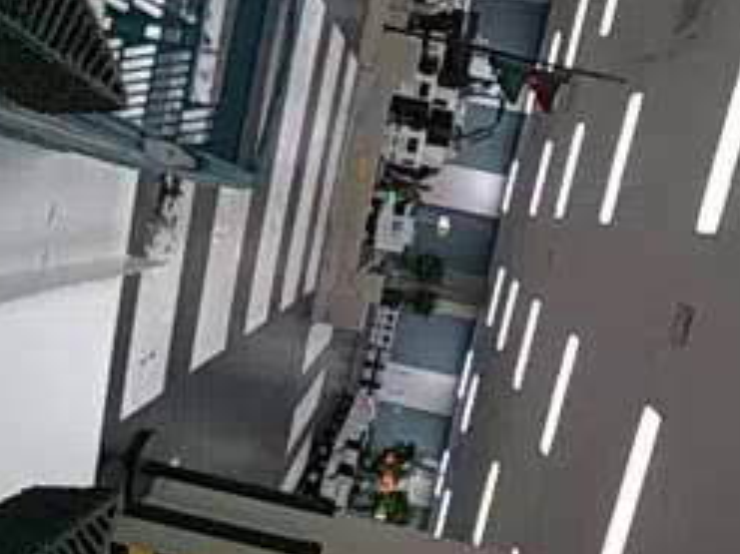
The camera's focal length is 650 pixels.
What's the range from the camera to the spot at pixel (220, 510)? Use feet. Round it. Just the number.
10
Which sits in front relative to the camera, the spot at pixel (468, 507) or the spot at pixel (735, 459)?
spot at pixel (735, 459)
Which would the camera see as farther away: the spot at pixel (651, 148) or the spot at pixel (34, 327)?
spot at pixel (651, 148)
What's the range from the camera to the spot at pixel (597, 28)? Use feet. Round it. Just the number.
29
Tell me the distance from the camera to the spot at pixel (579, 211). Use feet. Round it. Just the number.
25
